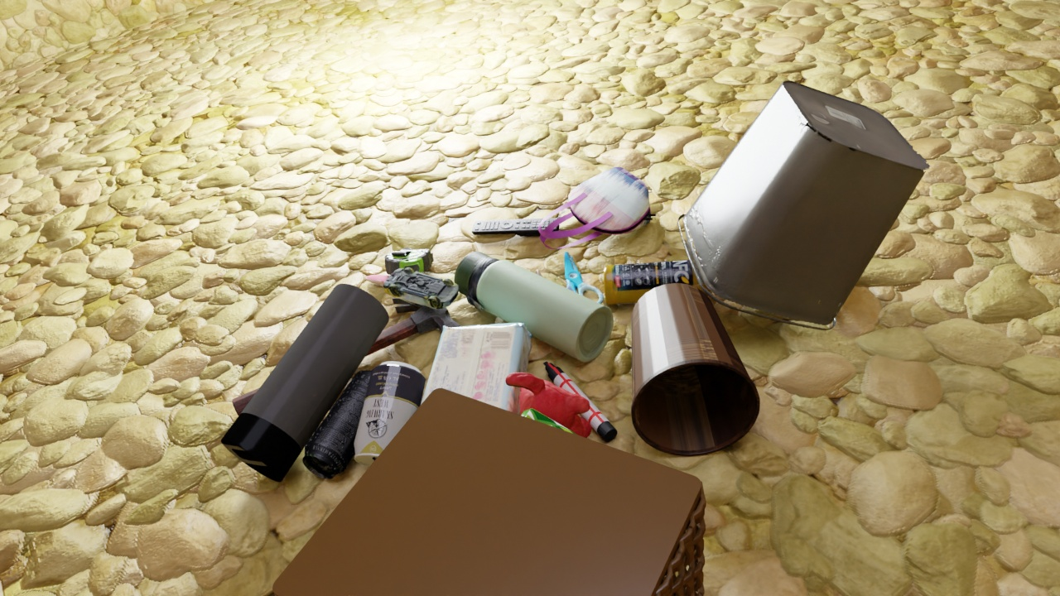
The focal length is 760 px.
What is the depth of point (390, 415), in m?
0.84
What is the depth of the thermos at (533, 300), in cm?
100.4
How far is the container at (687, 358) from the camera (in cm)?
85.7
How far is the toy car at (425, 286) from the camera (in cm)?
104.3
